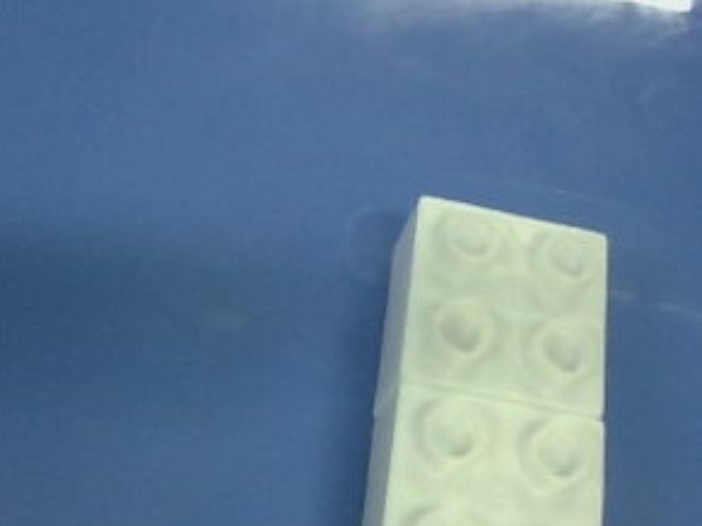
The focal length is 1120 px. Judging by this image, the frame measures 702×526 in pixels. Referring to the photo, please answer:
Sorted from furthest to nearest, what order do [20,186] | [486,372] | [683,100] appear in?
[683,100] → [20,186] → [486,372]

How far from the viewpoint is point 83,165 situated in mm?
192

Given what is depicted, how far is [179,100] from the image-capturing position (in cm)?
20.1

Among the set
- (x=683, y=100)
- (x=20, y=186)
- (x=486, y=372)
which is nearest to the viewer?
(x=486, y=372)

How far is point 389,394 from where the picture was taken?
0.17m

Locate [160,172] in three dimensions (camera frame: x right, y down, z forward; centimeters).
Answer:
(-3.3, -1.6, 19.4)

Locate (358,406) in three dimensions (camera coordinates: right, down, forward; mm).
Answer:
(1, 24, 183)

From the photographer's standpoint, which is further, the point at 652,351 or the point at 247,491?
the point at 652,351

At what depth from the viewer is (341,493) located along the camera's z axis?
0.18 metres

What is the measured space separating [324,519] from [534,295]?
1.89 inches

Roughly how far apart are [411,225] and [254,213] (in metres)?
0.03

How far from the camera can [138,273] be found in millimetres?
185

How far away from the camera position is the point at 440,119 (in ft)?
0.69

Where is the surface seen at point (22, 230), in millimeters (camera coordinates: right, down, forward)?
(-54, -5, 185)

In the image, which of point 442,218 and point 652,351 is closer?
point 442,218

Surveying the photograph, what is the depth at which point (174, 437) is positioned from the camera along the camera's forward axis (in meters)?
0.17

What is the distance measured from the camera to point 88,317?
0.18m

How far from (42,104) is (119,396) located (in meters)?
0.06

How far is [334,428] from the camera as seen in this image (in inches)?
7.09

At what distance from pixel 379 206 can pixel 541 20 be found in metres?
0.06

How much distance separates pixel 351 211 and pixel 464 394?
4.7 cm

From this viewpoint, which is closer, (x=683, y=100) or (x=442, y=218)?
(x=442, y=218)

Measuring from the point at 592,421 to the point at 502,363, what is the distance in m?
0.02
